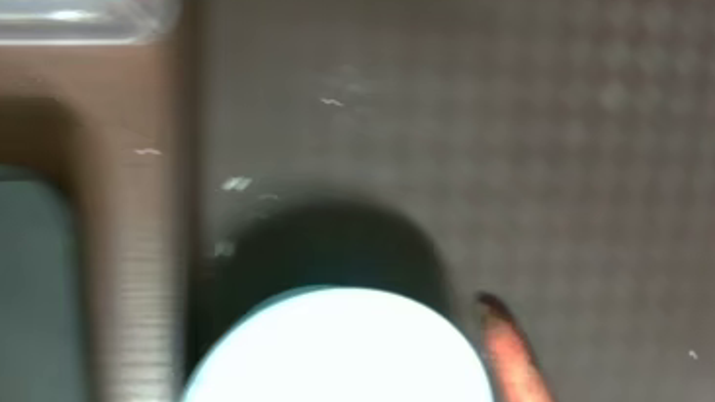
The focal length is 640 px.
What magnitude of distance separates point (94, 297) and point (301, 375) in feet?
0.311

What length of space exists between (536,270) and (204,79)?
0.172 metres

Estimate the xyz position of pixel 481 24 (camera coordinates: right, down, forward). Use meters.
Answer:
(0.052, -0.075, 0.278)

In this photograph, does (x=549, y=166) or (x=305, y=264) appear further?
(x=549, y=166)

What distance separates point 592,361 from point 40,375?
25.4 centimetres

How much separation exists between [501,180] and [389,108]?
0.061m

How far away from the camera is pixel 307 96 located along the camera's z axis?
0.862 feet

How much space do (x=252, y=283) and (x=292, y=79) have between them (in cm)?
8.7

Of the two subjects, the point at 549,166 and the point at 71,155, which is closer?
the point at 71,155

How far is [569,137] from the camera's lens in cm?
29.5

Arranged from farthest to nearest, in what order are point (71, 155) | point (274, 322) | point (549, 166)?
point (549, 166), point (274, 322), point (71, 155)

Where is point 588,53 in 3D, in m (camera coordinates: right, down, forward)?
(0.102, -0.065, 0.292)

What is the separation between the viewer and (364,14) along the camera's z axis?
0.264m

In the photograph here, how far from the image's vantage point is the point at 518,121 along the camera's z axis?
288 millimetres

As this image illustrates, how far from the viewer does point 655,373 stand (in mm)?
324

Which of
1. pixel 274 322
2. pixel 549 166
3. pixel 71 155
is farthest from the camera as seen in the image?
pixel 549 166

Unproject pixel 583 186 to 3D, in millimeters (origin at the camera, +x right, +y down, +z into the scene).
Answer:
(103, -6, 300)

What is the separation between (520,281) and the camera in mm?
299

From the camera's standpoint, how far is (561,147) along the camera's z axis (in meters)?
0.295

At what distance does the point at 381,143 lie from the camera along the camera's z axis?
27.3 cm

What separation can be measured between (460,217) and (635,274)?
96mm

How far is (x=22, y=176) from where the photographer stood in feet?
0.786

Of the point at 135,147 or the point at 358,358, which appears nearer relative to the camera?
the point at 135,147
